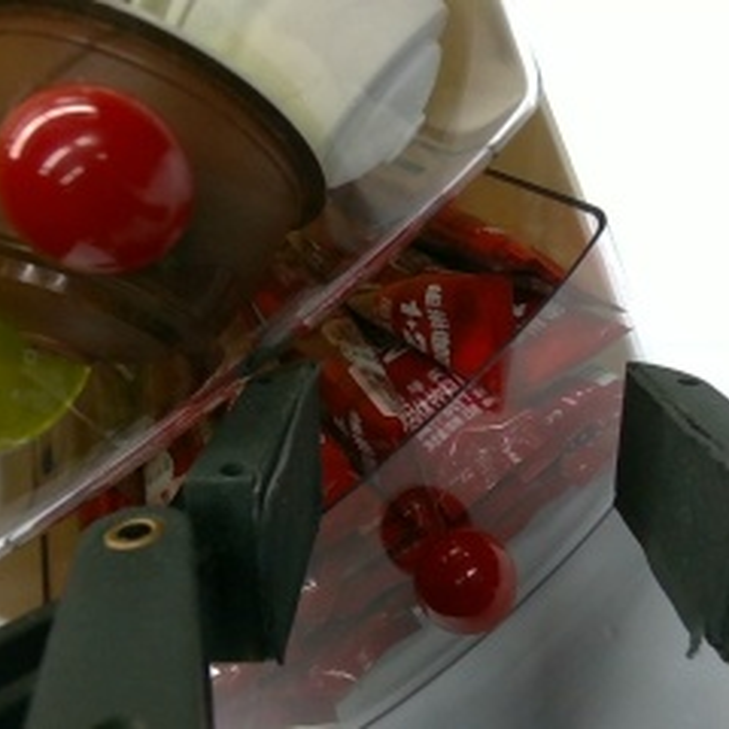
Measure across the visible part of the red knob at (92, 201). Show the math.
Physical size: about 1.7 cm
Edges: (92, 86), (92, 271)
Size in the image = 271 - 86 = 185 px
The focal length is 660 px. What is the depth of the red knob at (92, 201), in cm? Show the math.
Depth = focal length * physical size / size in the image = 660 * 1.7 / 185 = 6.1 cm
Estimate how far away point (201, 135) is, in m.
0.07
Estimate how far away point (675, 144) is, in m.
0.25
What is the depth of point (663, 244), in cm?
22.2
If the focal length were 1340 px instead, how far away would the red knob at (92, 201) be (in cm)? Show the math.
Depth = focal length * physical size / size in the image = 1340 * 1.7 / 185 = 12.3 cm
